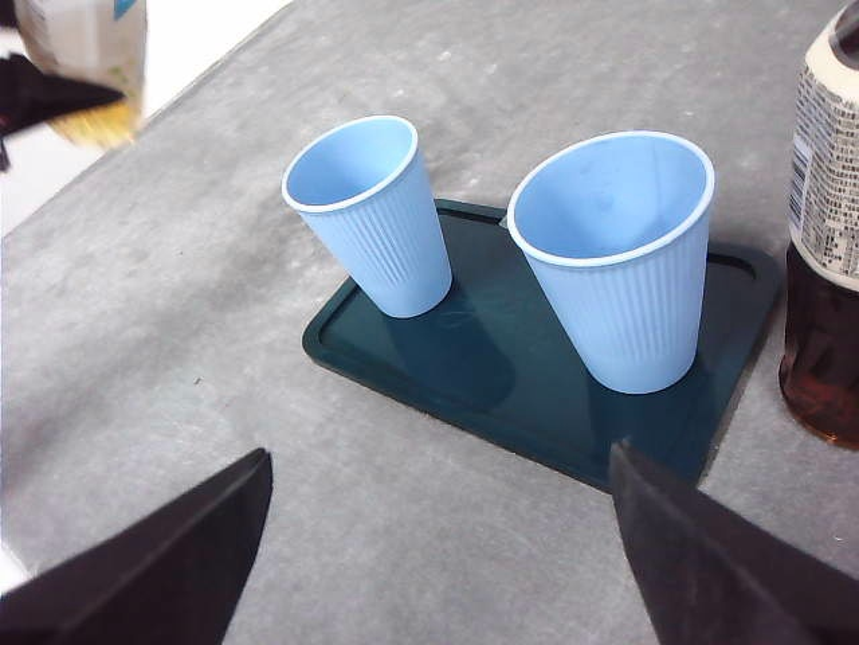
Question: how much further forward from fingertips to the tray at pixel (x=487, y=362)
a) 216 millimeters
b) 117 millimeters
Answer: a

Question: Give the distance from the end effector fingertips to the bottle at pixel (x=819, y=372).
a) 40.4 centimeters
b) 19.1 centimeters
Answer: b

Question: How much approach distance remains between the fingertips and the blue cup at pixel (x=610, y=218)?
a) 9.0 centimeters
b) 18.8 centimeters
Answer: b

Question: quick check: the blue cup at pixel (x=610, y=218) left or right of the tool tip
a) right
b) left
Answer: a

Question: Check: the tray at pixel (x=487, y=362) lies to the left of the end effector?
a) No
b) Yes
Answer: a

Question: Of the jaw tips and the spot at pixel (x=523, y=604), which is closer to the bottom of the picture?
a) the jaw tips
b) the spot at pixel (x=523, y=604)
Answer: b

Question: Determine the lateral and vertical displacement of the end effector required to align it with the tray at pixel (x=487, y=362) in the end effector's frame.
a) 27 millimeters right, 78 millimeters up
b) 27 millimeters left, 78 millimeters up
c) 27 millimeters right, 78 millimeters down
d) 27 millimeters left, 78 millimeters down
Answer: c

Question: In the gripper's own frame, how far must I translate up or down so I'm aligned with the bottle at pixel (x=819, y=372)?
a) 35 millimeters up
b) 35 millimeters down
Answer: b

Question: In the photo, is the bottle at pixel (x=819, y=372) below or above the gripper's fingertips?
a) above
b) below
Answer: a

